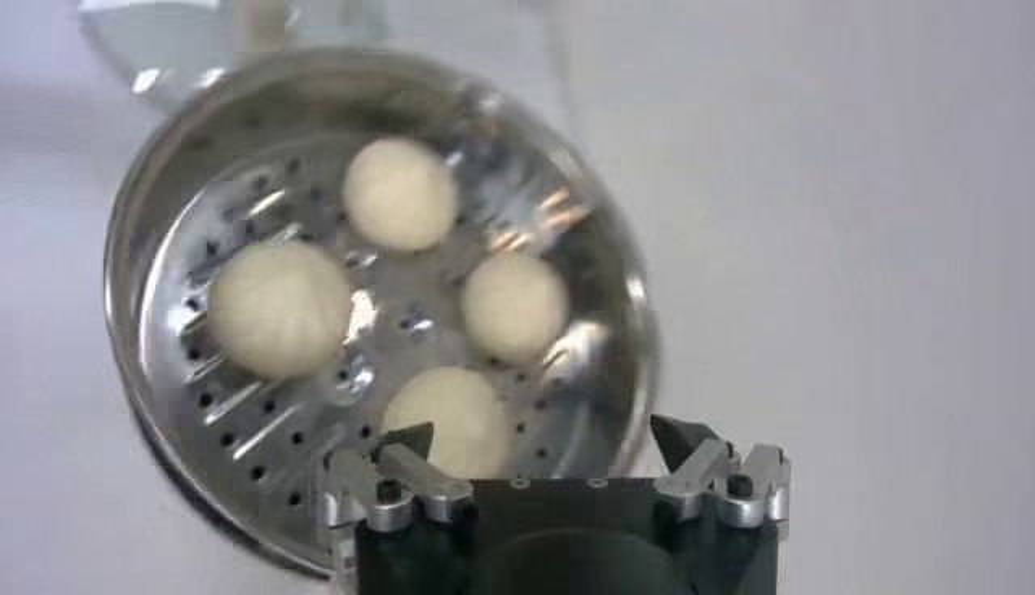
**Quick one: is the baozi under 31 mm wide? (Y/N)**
N

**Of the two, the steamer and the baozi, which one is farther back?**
Looks like the baozi.

